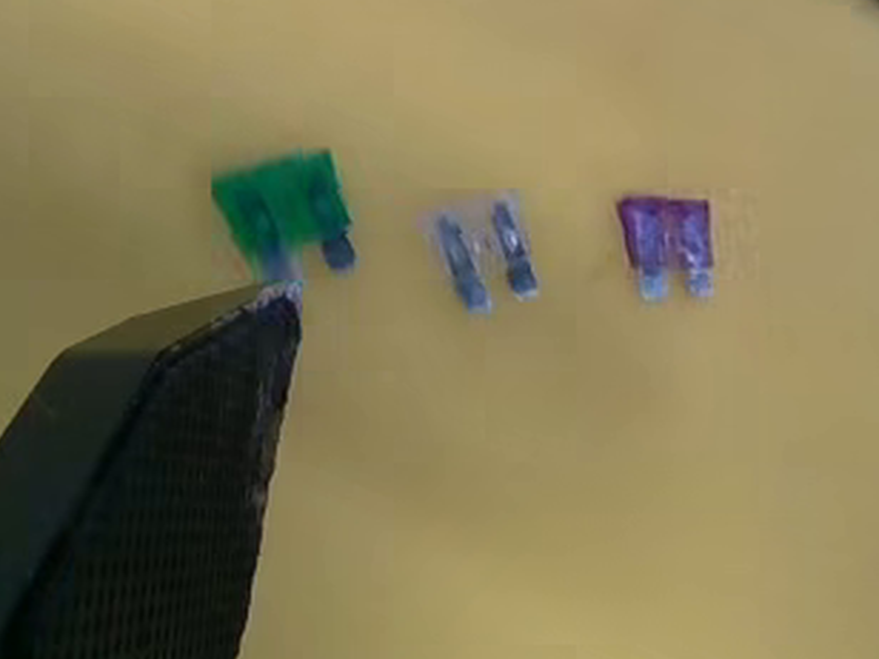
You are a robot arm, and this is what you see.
Operator: Tell me how wide the green fuse @ <286, 212> is. In mm, please. Answer in JSON.
Robot: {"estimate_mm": 17}
Operator: Which object, the green fuse @ <286, 212> or the purple fuse @ <652, 238>, has more distance to the camera? Answer in JSON.
Robot: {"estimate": "purple fuse"}
Operator: dist the purple fuse @ <652, 238> to the grey fuse @ <480, 249>? In mm, please. Answer in JSON.
Robot: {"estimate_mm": 32}
Operator: Estimate how far from the lens the grey fuse @ <480, 249> is. In mm, please. Answer in JSON.
Robot: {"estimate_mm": 185}
